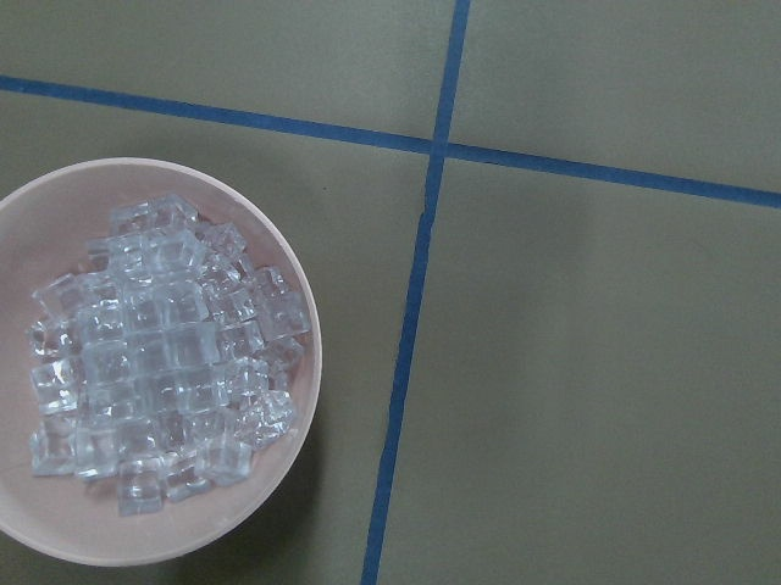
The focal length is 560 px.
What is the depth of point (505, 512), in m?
0.366
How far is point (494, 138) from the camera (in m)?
0.381
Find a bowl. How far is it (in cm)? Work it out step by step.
Position in the image: (64, 517)
Opposite edges: (161, 161), (161, 560)
Size in the image = 560 - 161 = 399 px
Actual size: about 19.7 cm
Distance from the camera = focal length * actual size / size in the image = 560 * 19.7 / 399 = 27.6 cm
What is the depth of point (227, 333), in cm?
32.4
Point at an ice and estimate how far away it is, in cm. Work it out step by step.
Position in the image: (139, 494)
Opposite edges: (139, 458), (139, 513)
Size in the image = 513 - 458 = 55 px
Actual size: about 3.0 cm
Distance from the camera = focal length * actual size / size in the image = 560 * 3.0 / 55 = 30.5 cm
